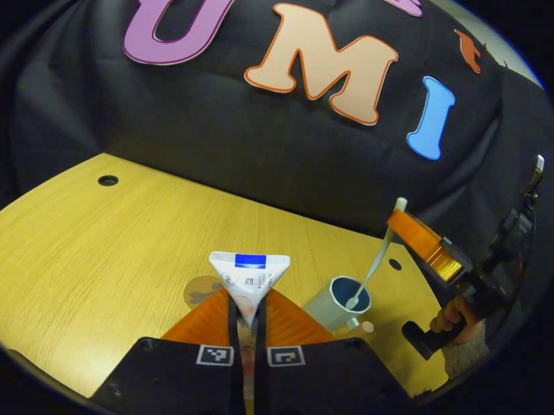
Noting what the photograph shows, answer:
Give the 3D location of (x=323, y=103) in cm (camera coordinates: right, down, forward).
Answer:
(11.9, -28.2, 45.4)

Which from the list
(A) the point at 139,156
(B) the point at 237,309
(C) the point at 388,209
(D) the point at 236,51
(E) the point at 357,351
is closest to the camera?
(E) the point at 357,351

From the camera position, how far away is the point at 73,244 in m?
0.23

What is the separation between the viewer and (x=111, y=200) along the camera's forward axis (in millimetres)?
362

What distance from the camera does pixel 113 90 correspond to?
365 millimetres

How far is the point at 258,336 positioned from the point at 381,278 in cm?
50.6

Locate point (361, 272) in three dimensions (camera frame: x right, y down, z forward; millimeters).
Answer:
(210, 180, 481)

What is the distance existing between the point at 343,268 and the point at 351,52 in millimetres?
597

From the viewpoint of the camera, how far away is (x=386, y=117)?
47.6 cm

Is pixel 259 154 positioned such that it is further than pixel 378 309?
Yes

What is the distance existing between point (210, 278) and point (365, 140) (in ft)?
1.69

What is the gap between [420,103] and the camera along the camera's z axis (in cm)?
43.1

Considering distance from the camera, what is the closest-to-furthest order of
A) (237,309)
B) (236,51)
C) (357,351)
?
(357,351)
(237,309)
(236,51)

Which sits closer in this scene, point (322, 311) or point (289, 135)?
point (322, 311)

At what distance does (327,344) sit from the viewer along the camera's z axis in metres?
0.07

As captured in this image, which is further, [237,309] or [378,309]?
[378,309]

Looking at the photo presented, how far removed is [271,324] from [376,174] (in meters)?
0.59

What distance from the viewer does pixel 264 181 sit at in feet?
1.89

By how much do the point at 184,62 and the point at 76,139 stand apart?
418mm

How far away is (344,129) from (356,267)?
0.39m

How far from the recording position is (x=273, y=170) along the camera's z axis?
0.56 metres

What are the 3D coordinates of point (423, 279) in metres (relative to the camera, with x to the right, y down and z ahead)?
(0.485, 0.265, 0.548)

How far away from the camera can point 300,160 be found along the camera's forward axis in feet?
1.78
